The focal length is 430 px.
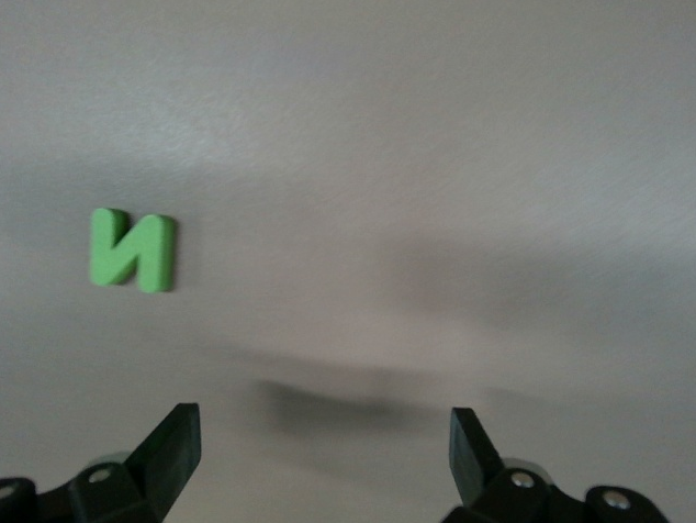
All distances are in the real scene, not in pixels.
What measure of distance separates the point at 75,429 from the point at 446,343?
0.17 m

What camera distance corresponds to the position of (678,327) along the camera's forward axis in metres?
0.16

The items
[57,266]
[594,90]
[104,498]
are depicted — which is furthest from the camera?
[57,266]

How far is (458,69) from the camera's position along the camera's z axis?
0.16 metres

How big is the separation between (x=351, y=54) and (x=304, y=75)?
0.02m

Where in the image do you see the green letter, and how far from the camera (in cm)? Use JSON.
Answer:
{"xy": [132, 249], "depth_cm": 17.1}

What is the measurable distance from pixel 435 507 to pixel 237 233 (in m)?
0.14

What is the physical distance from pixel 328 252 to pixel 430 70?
79mm

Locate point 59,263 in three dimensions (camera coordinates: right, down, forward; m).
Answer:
(-0.124, 0.001, 0.182)

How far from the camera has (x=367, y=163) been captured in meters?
0.17

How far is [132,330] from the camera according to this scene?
7.22 inches

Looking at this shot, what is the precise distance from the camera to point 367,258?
0.558 feet

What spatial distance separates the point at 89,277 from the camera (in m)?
0.18

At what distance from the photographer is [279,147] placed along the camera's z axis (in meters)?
0.17

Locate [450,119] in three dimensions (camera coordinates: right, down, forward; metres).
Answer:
(0.039, -0.054, 0.160)

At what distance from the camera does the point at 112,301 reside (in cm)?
18.2

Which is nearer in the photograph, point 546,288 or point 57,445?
point 546,288

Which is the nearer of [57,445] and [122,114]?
[122,114]
